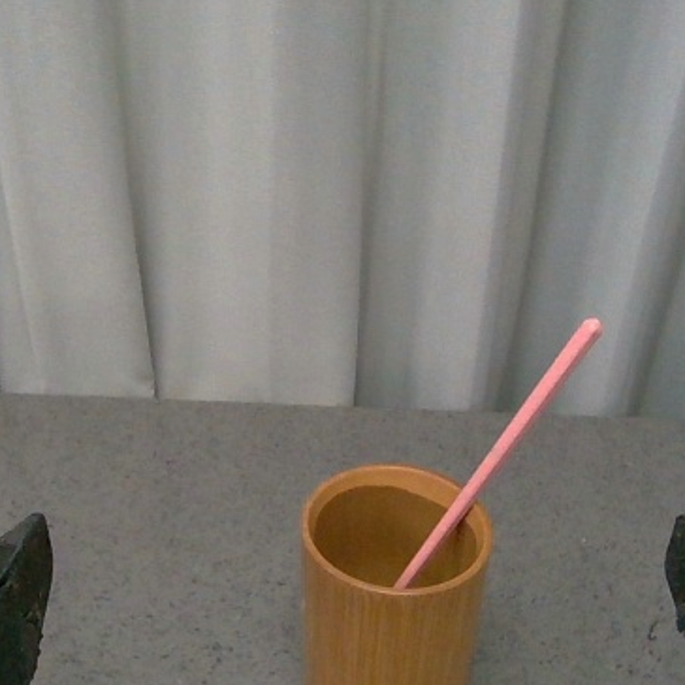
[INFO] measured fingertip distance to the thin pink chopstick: 0.23 m
